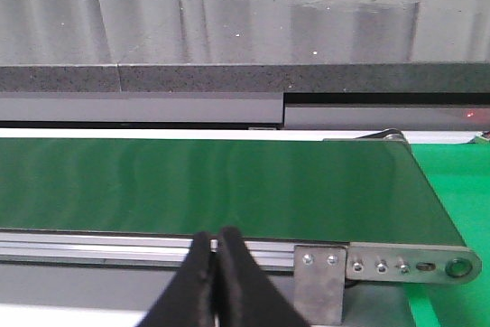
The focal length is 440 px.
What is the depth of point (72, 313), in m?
0.341
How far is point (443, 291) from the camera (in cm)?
33.5
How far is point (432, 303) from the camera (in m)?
0.325
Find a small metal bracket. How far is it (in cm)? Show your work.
Pixel: (318, 265)
Endpoints: (295, 284), (344, 284)
Apparent span = 344 - 295 = 49 px
True span: about 3.2 cm
Depth = focal length * true span / apparent span = 440 * 3.2 / 49 = 28.7 cm
